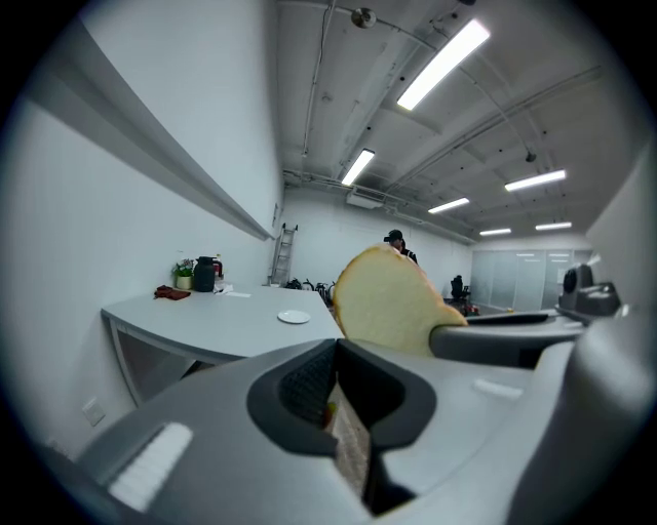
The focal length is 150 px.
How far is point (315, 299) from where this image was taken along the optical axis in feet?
3.528

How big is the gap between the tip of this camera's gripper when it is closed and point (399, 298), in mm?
63

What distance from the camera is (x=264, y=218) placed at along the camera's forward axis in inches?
89.41

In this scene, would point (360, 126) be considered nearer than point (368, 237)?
Yes

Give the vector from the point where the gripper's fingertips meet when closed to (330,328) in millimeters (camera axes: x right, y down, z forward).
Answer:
(-7, 229, 523)

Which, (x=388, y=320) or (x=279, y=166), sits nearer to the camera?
(x=388, y=320)

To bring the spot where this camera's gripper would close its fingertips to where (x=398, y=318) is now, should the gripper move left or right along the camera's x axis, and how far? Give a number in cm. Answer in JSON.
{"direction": "right", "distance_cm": 5.4}

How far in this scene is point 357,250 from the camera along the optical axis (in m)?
4.141

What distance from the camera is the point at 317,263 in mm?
3910

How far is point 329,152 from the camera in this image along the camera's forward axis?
2.510 metres

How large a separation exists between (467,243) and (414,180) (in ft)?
13.997

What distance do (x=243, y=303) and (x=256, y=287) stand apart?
40.3 cm

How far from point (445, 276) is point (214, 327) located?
637.4 centimetres

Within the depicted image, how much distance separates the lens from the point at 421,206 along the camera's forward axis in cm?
379.5

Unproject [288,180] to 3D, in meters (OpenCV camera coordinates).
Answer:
(-0.987, -1.987, 3.426)

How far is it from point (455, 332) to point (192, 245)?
1.280 m

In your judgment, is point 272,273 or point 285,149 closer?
point 285,149

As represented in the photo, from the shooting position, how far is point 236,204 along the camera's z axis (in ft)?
3.984

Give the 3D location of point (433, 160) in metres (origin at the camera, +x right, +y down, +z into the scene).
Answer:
(1.970, -1.950, 2.296)

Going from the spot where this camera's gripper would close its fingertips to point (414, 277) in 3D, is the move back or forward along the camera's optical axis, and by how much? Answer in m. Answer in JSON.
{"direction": "forward", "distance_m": 0.020}

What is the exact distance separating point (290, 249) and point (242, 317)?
323.6cm

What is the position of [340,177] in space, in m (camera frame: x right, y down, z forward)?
(0.238, -1.935, 3.252)

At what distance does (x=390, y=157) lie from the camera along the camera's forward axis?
8.584ft

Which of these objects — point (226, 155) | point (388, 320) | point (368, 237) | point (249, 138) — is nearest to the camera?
point (388, 320)

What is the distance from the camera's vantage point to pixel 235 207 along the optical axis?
1.290m

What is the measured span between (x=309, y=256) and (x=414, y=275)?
12.409 ft

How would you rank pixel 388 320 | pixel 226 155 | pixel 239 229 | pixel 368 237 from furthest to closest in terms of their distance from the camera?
pixel 368 237, pixel 239 229, pixel 226 155, pixel 388 320
